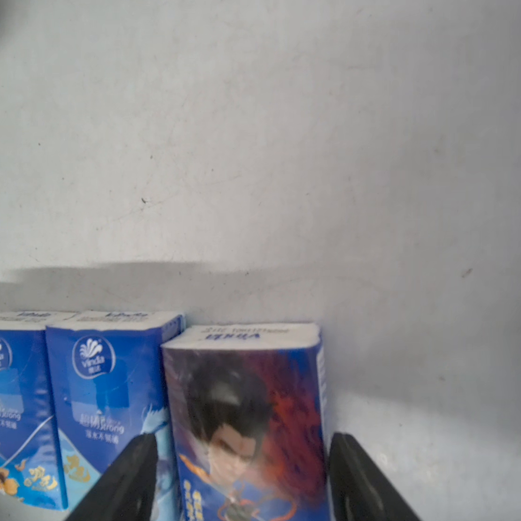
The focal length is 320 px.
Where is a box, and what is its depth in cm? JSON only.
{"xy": [244, 374], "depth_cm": 9.5}
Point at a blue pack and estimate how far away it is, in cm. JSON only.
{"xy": [3, 341], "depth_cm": 13.0}
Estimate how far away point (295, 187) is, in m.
0.11
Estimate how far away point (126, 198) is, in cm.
13.1
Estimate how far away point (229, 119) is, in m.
0.11
